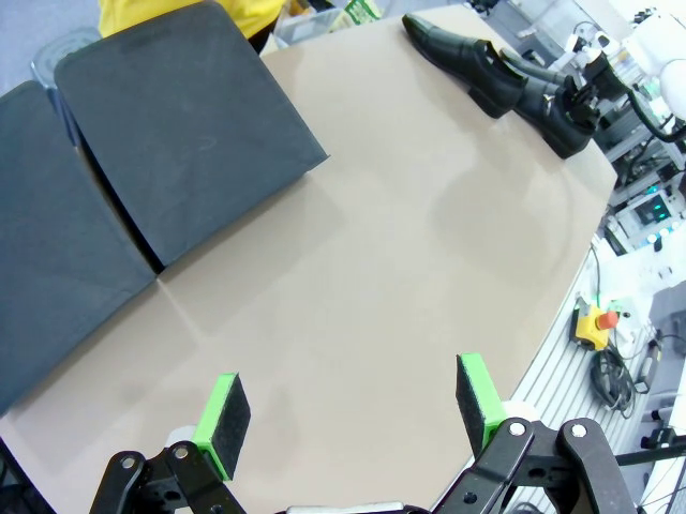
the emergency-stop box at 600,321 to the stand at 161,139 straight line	827 millimetres.
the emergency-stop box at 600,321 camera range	687 millimetres.
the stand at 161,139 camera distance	330 millimetres.
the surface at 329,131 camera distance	514 millimetres.
